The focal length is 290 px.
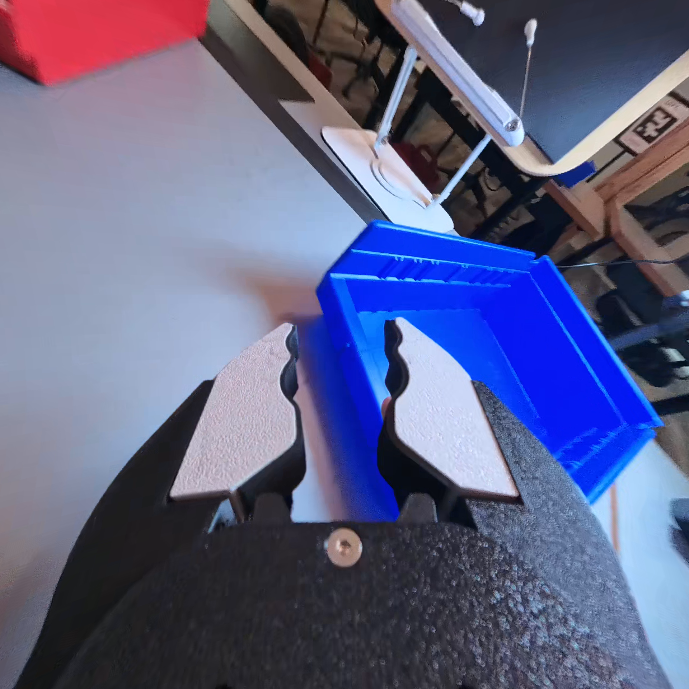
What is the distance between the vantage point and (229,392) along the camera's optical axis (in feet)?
0.288

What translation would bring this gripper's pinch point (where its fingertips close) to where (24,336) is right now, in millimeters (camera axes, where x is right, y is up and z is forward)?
(-182, -4, 21)

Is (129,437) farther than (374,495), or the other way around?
(374,495)

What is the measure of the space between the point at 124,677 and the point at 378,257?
0.233 m

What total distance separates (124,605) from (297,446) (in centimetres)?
3.8

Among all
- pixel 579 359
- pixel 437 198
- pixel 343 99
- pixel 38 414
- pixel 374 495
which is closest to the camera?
pixel 38 414

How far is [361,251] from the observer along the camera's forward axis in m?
0.221

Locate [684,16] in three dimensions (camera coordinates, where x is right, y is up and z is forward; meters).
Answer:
(0.300, 0.289, 0.255)

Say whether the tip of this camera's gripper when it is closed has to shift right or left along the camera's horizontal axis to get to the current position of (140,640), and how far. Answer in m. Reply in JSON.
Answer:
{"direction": "left", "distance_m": 0.028}

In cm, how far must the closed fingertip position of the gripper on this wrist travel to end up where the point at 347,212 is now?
28.3

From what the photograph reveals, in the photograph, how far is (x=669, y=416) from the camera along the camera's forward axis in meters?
2.665

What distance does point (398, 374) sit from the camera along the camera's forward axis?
98 mm

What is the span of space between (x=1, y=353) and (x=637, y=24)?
55.6 cm

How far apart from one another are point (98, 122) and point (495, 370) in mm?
482

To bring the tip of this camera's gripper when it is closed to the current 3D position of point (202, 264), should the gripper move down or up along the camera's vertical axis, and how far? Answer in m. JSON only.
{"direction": "up", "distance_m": 0.058}

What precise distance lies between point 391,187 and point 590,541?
0.485 metres

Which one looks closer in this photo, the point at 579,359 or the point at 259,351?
the point at 259,351

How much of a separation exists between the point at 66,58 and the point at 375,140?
1.334 feet

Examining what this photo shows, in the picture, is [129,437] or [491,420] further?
[129,437]

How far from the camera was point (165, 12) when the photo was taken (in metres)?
0.308

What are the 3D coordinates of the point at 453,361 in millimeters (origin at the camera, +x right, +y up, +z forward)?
(38, -6, 100)

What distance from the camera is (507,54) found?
30.2 centimetres

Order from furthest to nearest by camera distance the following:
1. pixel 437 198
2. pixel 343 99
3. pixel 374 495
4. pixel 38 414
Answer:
pixel 343 99 → pixel 437 198 → pixel 374 495 → pixel 38 414

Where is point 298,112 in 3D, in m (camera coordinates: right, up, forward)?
(-0.068, 0.343, 0.427)

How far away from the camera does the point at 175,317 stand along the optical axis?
21.0 cm

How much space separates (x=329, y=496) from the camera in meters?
0.206

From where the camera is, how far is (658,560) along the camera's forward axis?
0.356 metres
